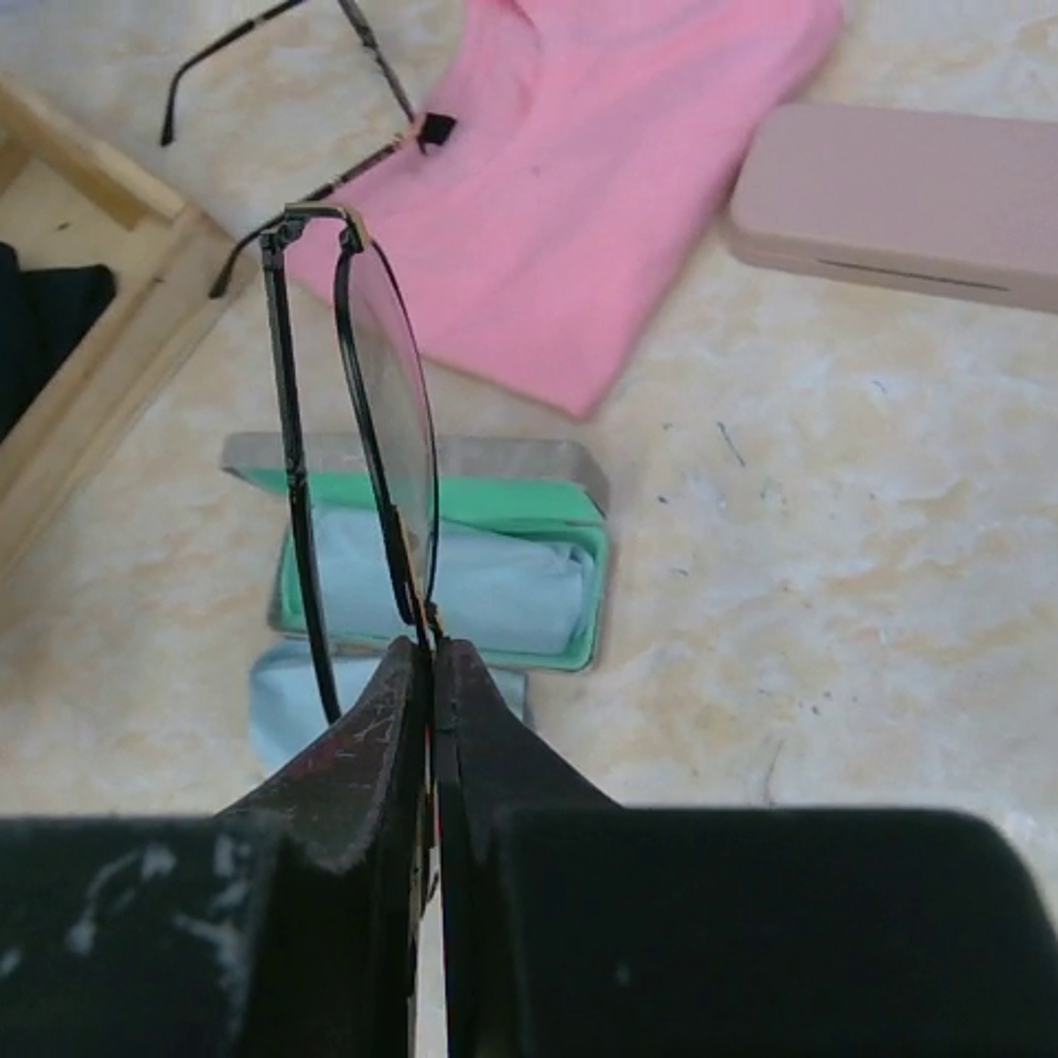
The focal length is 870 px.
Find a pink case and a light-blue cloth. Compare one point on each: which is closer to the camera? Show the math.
Pink case: at (1037, 214), depth ≈ 33.9 cm
Light-blue cloth: at (512, 594), depth ≈ 39.2 cm
Comparison: 33.9 < 39.2
Closer: pink case
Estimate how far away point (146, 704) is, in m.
0.449
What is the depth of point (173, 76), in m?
0.570
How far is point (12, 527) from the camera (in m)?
0.477
